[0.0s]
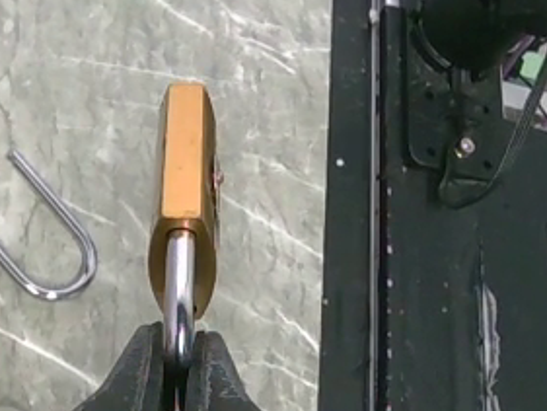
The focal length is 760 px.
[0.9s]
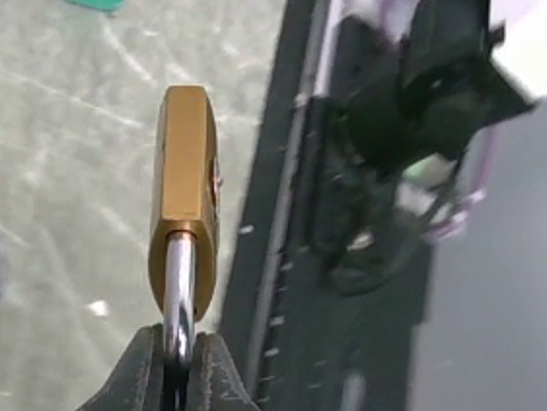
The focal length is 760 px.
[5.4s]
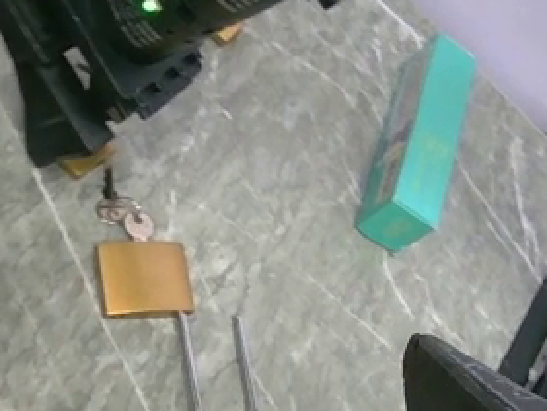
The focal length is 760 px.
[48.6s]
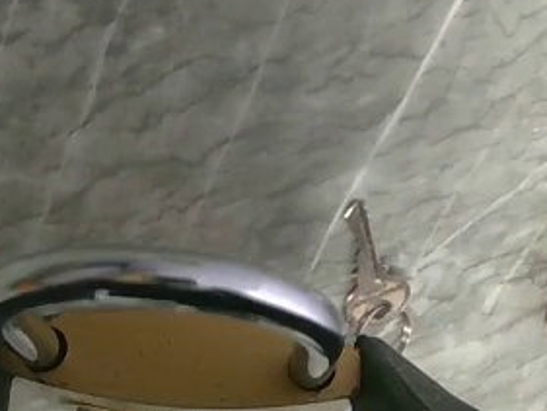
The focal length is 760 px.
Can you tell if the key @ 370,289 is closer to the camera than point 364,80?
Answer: No
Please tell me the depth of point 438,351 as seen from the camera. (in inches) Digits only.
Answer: 9.7
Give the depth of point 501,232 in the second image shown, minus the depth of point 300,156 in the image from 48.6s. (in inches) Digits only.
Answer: 17.5
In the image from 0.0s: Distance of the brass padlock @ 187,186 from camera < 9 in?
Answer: Yes
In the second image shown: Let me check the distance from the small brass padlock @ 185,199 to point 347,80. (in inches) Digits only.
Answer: 17.9
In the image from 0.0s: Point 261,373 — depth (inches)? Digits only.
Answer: 15.6
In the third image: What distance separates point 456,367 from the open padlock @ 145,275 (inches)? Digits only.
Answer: 13.8
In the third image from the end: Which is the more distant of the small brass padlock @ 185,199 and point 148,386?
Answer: small brass padlock @ 185,199
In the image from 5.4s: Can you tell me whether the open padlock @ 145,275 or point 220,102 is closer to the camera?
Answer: open padlock @ 145,275
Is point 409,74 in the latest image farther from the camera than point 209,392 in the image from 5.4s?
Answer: No
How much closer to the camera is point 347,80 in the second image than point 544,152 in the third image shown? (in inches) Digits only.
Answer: 6.2
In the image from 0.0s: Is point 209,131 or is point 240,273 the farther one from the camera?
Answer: point 240,273
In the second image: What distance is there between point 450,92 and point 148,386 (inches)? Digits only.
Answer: 14.6
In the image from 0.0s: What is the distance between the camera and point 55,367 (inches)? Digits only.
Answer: 14.1
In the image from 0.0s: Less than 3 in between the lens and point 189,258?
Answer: No
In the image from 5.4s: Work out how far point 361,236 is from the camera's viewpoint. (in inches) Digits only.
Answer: 22.5
